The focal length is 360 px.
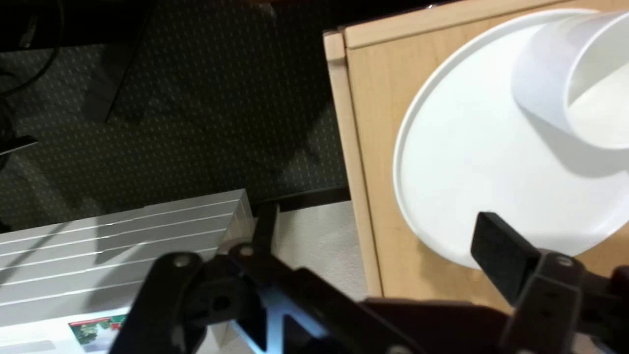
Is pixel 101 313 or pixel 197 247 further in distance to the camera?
pixel 197 247

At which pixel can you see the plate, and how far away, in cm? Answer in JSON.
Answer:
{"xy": [482, 158], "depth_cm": 37.1}

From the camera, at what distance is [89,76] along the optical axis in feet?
3.598

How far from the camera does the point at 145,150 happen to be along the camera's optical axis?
1.188m

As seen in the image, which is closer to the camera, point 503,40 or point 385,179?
point 503,40

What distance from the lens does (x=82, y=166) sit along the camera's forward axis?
1.216m

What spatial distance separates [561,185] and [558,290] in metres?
0.347

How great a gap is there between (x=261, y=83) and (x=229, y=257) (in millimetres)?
1047

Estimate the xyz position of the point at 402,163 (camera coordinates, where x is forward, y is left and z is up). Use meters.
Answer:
(0.375, -0.091, 0.016)

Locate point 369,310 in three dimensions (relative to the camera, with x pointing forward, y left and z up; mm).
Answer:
(83, -13, -30)

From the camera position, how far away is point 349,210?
1.084 metres

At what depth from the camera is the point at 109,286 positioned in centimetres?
71.6

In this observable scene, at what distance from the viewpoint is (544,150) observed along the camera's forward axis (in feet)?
1.198

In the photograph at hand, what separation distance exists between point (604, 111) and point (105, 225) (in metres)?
1.120

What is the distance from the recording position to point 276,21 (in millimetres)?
1032

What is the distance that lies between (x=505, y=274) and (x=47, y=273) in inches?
39.01

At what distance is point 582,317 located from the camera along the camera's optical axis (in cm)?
11.5

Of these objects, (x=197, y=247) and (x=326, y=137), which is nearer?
(x=197, y=247)
